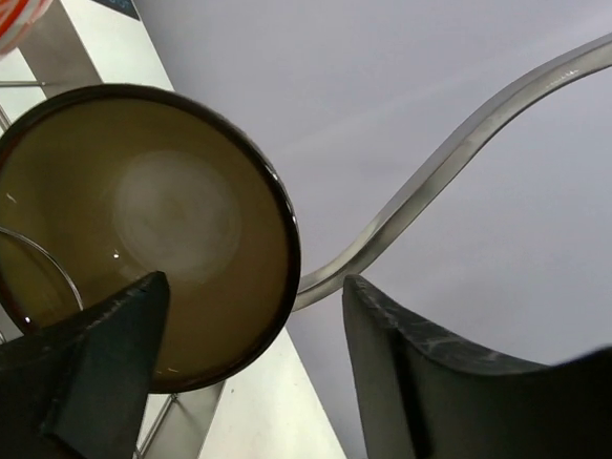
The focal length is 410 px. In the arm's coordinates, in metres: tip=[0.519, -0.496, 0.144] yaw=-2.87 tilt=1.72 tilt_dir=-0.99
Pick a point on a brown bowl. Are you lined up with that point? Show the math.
Brown bowl: at (127, 180)
Where the gripper would land, going straight down: (237, 289)
Error right in the picture: about -0.049 m
Error up in the picture: about 0.018 m
Picture right, in the arm's axes = (cos(yaw), sin(yaw)) = (cos(-2.87), sin(-2.87)) = (-0.963, -0.268)
Picture up, in the arm's axes = (-sin(yaw), cos(yaw)) = (0.268, -0.963)
Move = error right * picture right + error up * picture up = -0.049 * (-0.963, -0.268) + 0.018 * (0.268, -0.963) = (0.052, -0.004) m
Target = tip + move = (0.519, -0.496) + (0.052, -0.004) = (0.571, -0.500) m
Length of the move = sqrt(0.052^2 + (-0.004)^2) = 0.052 m
Lined up (within 0.02 m)? 0.052 >= 0.02, so no
